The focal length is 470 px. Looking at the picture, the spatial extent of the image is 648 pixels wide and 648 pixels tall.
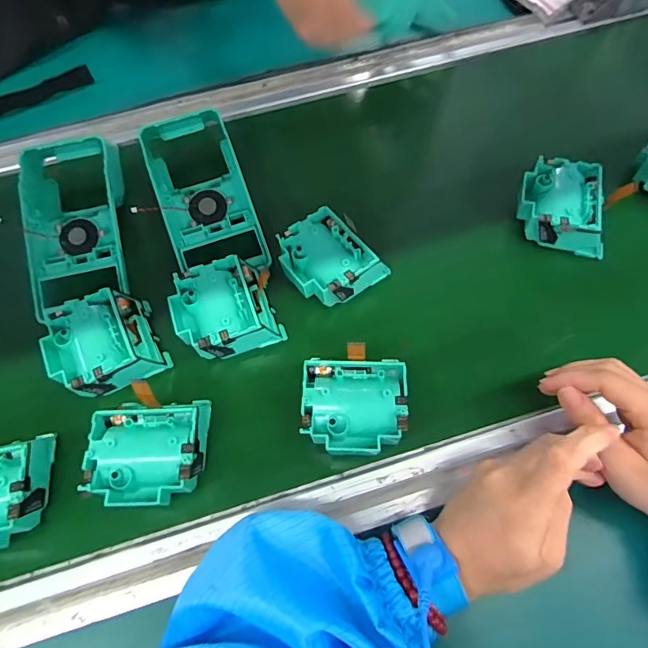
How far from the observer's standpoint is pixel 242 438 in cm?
35.5

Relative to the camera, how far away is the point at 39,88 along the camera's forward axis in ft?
1.74

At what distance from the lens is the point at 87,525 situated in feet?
1.14

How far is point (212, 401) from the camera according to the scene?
1.206 feet

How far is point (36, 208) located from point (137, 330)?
168 mm

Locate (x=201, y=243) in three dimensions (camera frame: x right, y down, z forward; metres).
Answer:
(-0.112, -0.074, 0.424)

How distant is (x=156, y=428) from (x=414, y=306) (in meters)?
0.24

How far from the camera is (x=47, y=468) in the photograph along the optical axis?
13.58 inches

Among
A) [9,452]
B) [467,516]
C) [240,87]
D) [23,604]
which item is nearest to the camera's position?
[467,516]

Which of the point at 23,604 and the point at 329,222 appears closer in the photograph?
the point at 23,604

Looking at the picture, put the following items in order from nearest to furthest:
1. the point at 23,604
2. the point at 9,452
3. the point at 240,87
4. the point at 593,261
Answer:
the point at 23,604, the point at 9,452, the point at 593,261, the point at 240,87

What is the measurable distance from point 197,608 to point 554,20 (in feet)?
2.30

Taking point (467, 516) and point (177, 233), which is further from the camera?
point (177, 233)

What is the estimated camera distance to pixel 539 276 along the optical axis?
0.41 m

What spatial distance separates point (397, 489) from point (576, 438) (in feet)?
0.46

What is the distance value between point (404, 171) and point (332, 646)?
0.41 m

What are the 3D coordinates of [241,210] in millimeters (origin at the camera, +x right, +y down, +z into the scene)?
(-77, -106, 434)

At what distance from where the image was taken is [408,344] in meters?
0.40

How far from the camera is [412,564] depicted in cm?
26.5

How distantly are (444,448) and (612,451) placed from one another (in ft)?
0.35

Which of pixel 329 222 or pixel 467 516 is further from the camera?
pixel 329 222

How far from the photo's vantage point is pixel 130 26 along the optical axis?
0.60m

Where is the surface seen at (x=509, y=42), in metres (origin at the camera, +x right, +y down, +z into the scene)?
(0.221, -0.336, 0.555)
